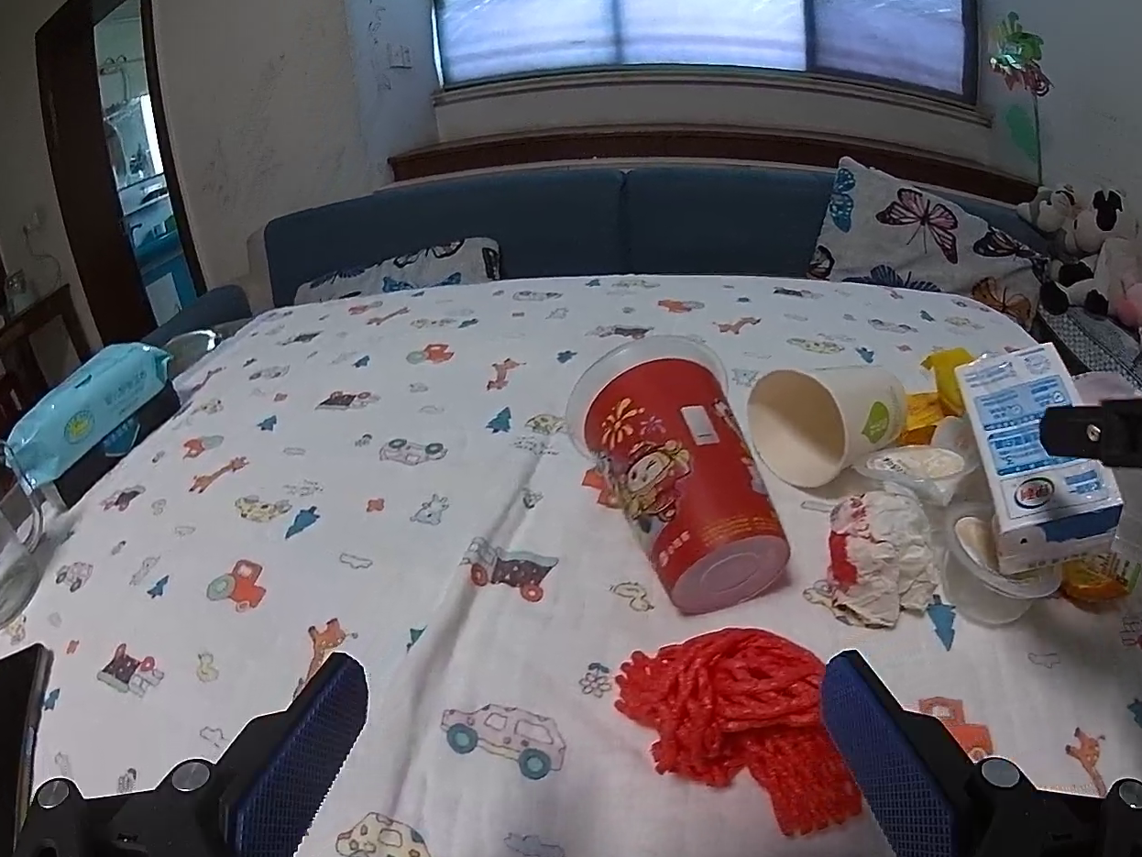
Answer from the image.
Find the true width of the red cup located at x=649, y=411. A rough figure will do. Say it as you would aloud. Sixty-two millimetres
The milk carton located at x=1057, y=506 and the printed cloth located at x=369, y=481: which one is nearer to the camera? The milk carton
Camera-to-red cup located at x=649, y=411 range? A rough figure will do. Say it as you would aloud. Two hundred fifty-three millimetres
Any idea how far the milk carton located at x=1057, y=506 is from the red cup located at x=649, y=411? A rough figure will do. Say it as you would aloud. One hundred ninety-two millimetres
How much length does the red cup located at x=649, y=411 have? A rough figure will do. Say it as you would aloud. One hundred thirty-two millimetres
